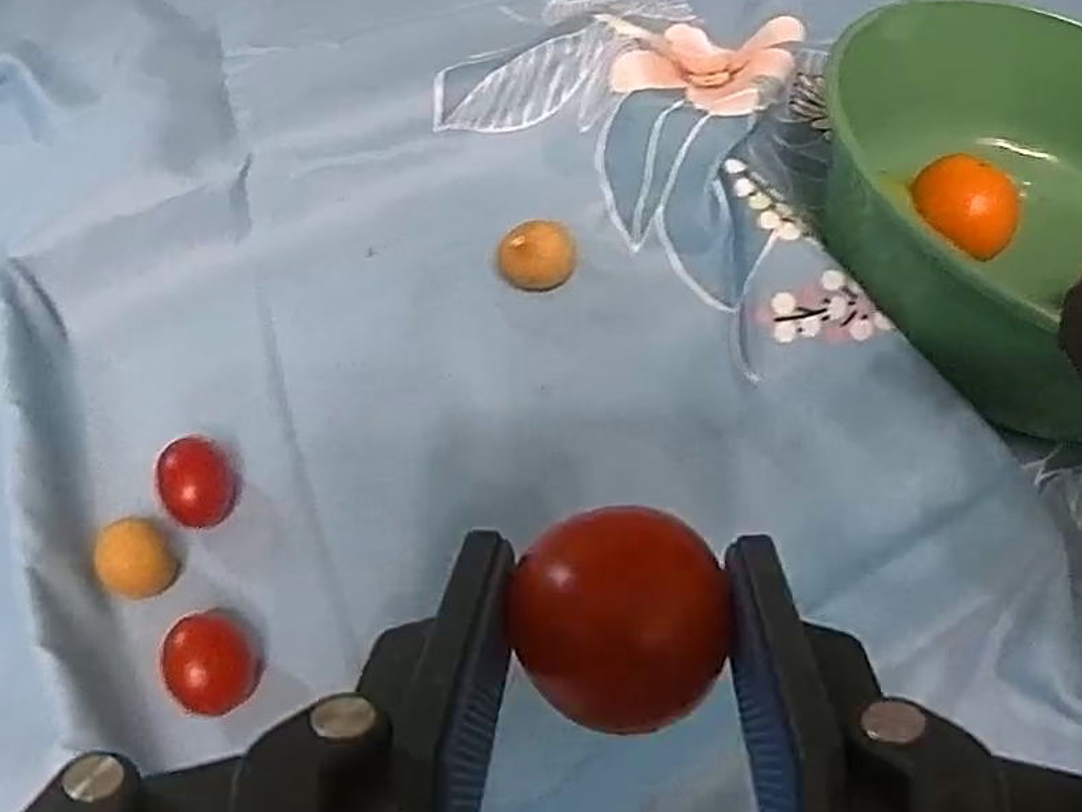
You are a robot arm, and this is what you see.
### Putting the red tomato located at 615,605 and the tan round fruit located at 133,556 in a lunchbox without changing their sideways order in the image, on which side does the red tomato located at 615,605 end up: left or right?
right

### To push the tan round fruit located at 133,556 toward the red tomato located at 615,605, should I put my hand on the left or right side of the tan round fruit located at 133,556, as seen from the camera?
left

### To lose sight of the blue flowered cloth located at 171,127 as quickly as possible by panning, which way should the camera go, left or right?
right

